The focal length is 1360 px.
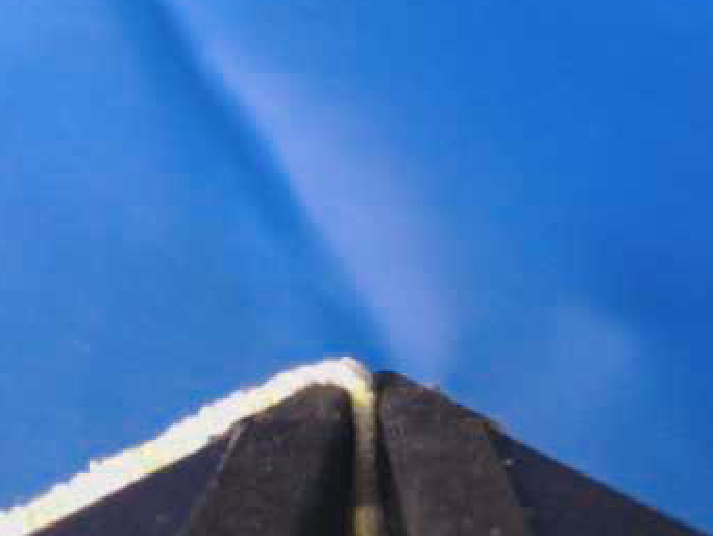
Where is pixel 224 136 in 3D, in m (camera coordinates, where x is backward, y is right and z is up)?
(-0.296, -0.029, 0.028)

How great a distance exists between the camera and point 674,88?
11.74 inches

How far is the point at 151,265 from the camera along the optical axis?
284 millimetres

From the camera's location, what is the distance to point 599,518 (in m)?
0.10

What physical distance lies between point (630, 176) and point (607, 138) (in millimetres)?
10

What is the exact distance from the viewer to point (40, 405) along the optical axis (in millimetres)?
271

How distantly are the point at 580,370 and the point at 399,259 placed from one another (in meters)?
0.04

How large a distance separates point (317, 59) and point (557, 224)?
0.07 metres

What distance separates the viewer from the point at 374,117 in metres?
0.30

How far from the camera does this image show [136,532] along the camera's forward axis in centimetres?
9.4

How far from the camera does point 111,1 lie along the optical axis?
0.31 m

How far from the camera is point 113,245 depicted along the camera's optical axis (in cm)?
28.6

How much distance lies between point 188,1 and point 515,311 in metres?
0.10

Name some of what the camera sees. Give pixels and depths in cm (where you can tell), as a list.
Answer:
- blue sheet (140,111): 29.9 cm
- towel (40,507)

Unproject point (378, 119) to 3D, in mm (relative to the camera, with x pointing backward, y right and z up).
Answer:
(-297, 5, 32)
